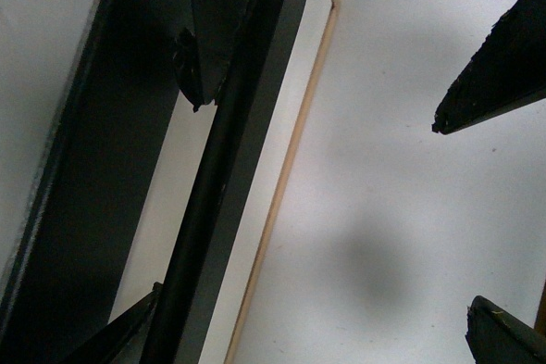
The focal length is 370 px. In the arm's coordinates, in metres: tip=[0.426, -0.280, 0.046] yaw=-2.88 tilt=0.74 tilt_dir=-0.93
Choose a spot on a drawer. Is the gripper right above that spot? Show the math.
Drawer: at (155, 219)
Going straight down, the gripper lands at: (359, 283)
Error right in the picture ≈ -0.056 m
Error up in the picture ≈ 0.022 m
Picture right, in the arm's axes = (cos(yaw), sin(yaw)) = (cos(-2.88), sin(-2.88)) = (-0.966, -0.259)
Picture up, in the arm's axes = (-sin(yaw), cos(yaw)) = (0.259, -0.966)
Move = error right × picture right + error up × picture up = -0.056 × (-0.966, -0.259) + 0.022 × (0.259, -0.966) = (0.060, -0.007) m
Target = tip + move = (0.426, -0.280) + (0.060, -0.007) = (0.486, -0.287) m
Length of the move = √(0.060² + (-0.007)²) = 0.060 m
Lined up (within 0.02 m)? 0.060 ≥ 0.02, so no
